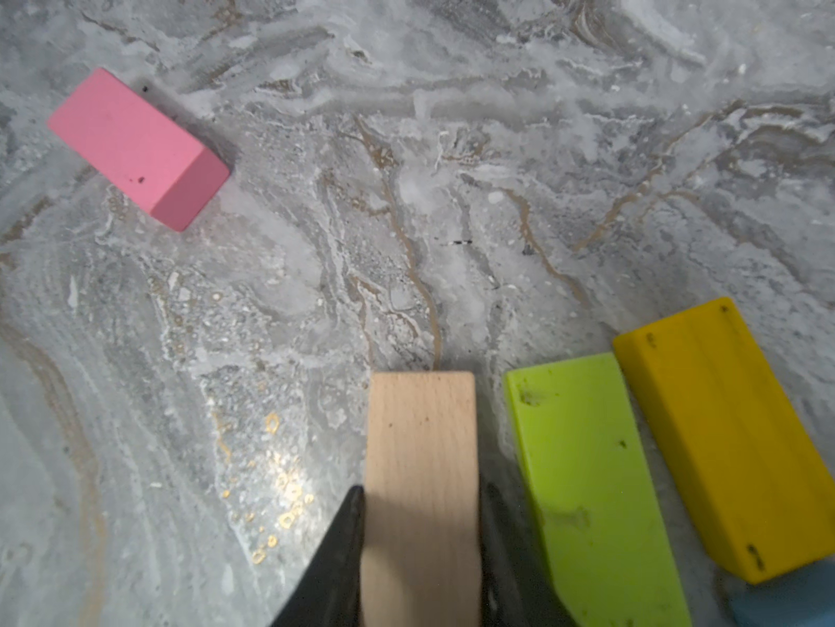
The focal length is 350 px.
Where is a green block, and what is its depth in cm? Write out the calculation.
Location: (584, 489)
Edge pixels: (535, 517), (653, 484)
Apparent size = √((653 − 535)² + (517 − 484)²) = 123 px
Physical size ≈ 3.0 cm
Distance from the camera = focal length × physical size ÷ apparent size = 350 × 3.0 ÷ 123 = 8.5 cm
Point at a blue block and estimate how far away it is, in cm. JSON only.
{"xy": [818, 597], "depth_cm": 8.0}
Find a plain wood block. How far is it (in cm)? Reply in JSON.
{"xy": [421, 434], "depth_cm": 8.9}
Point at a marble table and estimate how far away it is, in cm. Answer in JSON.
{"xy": [481, 162], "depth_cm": 12.3}
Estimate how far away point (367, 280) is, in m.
0.12
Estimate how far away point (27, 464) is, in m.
0.11
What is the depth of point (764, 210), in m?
0.11
